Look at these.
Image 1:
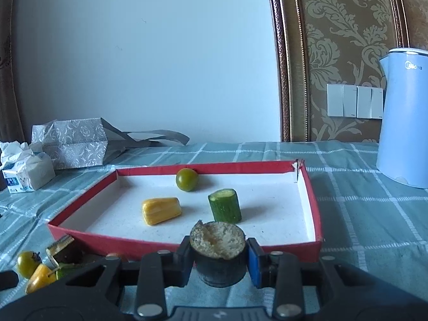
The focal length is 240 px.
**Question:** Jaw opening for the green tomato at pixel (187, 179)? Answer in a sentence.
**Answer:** In reality, the green tomato at pixel (187, 179) is 0.035 m wide.

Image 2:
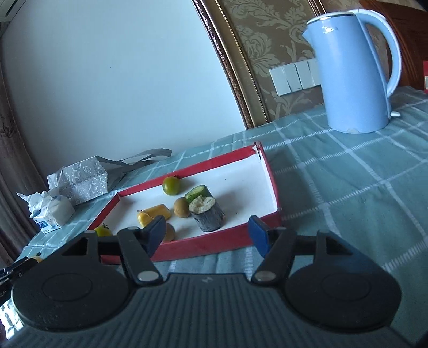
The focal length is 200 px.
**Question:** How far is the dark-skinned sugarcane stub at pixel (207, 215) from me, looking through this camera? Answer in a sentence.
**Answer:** The distance from the camera to the dark-skinned sugarcane stub at pixel (207, 215) is 0.227 m.

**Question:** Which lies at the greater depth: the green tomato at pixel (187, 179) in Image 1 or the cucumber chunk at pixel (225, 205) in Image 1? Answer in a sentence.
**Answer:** Between the green tomato at pixel (187, 179) in Image 1 and the cucumber chunk at pixel (225, 205) in Image 1, the object deeper in the scene is the green tomato.

